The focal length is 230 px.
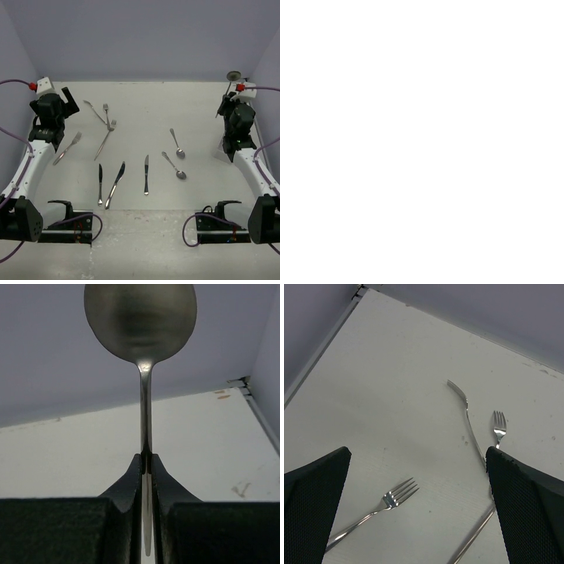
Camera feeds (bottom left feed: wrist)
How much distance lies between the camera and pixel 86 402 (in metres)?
0.588

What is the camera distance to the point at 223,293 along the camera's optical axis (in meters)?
0.425

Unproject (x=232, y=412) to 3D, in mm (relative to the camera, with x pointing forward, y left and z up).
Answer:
(500, -205, 25)

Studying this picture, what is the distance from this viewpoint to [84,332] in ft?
1.499

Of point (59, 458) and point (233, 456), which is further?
point (59, 458)

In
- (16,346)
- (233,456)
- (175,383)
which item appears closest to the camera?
(233,456)

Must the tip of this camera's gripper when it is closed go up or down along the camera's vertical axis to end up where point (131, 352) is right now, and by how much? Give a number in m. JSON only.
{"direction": "up", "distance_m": 0.058}

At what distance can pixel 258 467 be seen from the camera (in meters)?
0.410

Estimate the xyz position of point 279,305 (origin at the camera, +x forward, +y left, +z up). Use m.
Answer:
(0.430, -0.269, 0.229)

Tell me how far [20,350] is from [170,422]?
341mm

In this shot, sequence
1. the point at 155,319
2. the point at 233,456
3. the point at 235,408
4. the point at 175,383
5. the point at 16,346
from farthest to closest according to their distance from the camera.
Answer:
1. the point at 175,383
2. the point at 235,408
3. the point at 16,346
4. the point at 233,456
5. the point at 155,319

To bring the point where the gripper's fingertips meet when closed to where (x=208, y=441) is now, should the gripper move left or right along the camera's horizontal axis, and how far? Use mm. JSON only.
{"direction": "right", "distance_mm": 134}

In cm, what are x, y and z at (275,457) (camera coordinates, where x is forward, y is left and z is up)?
(41.8, -25.4, -6.3)

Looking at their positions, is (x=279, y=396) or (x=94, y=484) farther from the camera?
(x=279, y=396)

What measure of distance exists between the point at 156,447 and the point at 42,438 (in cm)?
25.9

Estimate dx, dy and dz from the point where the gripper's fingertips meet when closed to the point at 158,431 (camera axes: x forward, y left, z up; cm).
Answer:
(34.6, -3.6, 0.4)

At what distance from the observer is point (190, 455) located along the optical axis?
17.60 inches

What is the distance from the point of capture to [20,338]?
0.453 metres

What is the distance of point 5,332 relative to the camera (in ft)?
1.448

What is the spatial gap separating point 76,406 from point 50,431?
92mm

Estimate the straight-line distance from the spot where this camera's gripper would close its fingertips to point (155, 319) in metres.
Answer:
0.080

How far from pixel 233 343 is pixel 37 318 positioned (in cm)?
40.6

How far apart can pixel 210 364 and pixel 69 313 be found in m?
0.326

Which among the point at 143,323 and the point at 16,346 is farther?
the point at 16,346

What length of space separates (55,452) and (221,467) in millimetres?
343

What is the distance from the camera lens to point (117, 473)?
0.443 metres

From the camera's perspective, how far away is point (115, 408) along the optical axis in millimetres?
557
